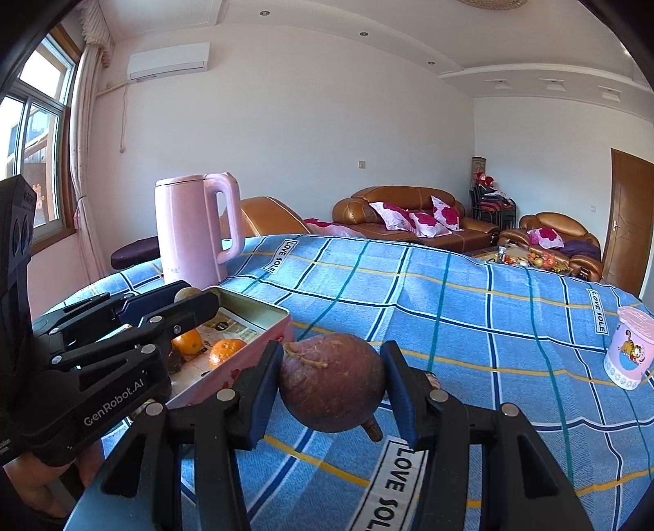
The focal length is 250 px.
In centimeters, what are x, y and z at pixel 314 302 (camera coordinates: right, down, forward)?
(-2.3, 3.2, 37.7)

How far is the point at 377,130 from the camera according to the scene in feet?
8.446

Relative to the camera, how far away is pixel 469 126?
10.720 feet

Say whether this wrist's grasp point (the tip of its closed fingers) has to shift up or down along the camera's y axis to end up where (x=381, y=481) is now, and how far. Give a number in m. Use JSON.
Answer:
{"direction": "down", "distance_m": 0.104}

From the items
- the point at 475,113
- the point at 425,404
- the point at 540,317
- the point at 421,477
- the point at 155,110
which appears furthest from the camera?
the point at 475,113

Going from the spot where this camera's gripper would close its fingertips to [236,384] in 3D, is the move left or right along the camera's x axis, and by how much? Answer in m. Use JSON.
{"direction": "left", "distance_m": 0.036}

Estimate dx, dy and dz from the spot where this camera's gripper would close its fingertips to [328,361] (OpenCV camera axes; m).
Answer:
(-0.002, -0.006, -0.036)

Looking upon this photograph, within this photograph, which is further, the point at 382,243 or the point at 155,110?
the point at 155,110

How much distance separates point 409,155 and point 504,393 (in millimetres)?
3365

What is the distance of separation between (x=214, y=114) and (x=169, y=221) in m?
2.108

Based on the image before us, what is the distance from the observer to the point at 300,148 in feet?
7.425

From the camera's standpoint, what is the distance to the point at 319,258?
0.469 metres

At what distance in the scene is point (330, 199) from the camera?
260.7cm

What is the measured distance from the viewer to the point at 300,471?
0.141 meters

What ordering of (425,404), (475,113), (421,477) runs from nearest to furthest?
(425,404), (421,477), (475,113)

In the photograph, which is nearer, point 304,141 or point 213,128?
point 213,128

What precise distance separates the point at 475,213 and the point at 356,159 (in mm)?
2134

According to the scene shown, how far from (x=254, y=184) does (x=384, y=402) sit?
7.723 feet

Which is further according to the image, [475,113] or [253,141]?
[475,113]

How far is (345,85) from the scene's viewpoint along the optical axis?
2199 mm

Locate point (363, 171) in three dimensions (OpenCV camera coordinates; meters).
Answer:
(0.383, -1.261, 2.680)

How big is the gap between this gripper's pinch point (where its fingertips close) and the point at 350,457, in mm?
98

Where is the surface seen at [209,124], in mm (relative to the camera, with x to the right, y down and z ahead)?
(-1095, -1424, 1764)

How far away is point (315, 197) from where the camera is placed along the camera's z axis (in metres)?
2.520

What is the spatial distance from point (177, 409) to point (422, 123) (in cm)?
382.3

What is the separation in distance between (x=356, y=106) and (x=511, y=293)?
285.9 cm

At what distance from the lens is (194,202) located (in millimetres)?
384
